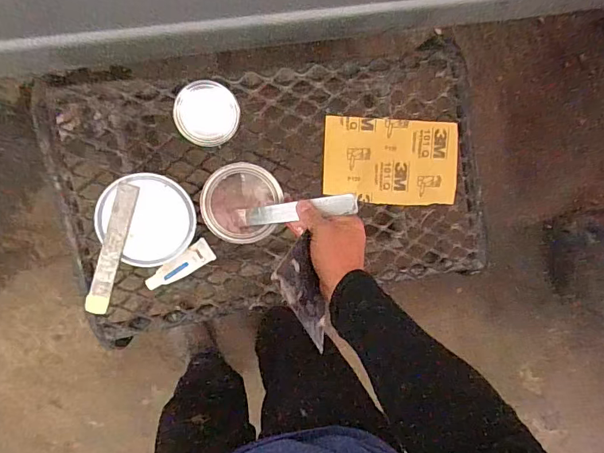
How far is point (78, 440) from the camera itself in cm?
118.7

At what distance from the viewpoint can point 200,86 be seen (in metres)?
0.656

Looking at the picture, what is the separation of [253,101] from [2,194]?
2.639ft

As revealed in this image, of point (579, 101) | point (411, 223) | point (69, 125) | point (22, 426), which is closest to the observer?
point (69, 125)

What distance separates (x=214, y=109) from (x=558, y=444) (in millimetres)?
1390

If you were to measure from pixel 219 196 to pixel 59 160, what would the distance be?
0.240 m

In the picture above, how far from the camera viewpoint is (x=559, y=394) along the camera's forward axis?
1.303m

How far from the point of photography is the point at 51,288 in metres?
1.176

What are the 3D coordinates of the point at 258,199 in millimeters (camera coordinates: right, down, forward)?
(-63, -40, 652)

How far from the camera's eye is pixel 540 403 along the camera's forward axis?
4.278ft

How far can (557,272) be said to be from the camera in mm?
1288

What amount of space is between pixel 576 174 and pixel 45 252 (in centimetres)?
158.3

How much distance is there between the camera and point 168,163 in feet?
2.251

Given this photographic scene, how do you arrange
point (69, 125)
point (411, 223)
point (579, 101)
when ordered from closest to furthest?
point (69, 125)
point (411, 223)
point (579, 101)

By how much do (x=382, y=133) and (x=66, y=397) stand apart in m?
1.051

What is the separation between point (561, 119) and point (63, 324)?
5.138 ft

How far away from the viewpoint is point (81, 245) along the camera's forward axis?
67.6 centimetres

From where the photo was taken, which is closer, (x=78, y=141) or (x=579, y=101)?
(x=78, y=141)

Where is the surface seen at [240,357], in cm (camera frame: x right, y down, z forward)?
(-15.0, 32.2, 110.0)

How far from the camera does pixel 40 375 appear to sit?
1.176 meters

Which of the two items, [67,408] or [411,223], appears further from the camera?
[67,408]

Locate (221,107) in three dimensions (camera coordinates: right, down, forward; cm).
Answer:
(-11.9, -17.9, 67.4)
